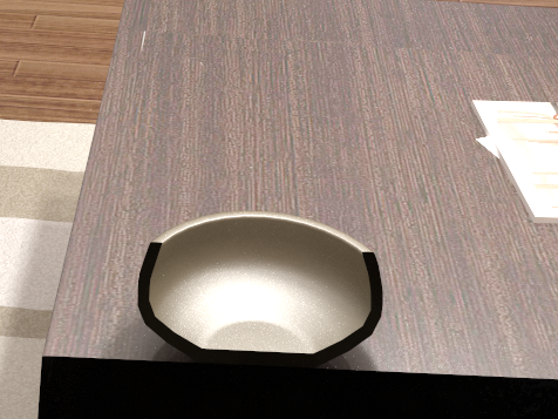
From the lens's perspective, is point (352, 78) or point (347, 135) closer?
point (347, 135)

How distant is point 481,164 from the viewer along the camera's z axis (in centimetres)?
117

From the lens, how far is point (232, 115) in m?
1.21

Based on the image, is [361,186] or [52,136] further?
[52,136]

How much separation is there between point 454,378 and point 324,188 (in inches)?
9.7

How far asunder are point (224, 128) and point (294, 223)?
0.30 meters

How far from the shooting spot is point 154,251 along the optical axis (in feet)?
2.87

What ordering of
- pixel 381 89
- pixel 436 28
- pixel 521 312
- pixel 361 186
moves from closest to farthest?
1. pixel 521 312
2. pixel 361 186
3. pixel 381 89
4. pixel 436 28

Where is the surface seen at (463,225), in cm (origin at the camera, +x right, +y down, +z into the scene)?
(18, 2, 107)

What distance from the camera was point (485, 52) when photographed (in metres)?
1.41

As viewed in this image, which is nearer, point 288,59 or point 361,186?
point 361,186

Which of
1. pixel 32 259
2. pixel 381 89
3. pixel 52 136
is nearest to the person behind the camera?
pixel 381 89

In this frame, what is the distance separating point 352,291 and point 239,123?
1.16 feet

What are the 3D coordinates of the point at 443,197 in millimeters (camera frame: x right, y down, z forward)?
(170, -13, 1112)

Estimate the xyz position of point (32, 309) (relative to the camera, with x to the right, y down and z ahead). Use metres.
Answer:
(-0.41, 0.17, 1.72)

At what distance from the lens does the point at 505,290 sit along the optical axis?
0.99 meters

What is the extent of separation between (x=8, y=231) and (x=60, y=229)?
0.10 m

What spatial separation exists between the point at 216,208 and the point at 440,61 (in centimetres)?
46

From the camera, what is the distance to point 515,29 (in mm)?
1476

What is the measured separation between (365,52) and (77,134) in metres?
0.97

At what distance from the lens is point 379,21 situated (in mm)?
1459

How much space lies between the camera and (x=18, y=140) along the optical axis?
2.14 m

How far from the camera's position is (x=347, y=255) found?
2.94ft
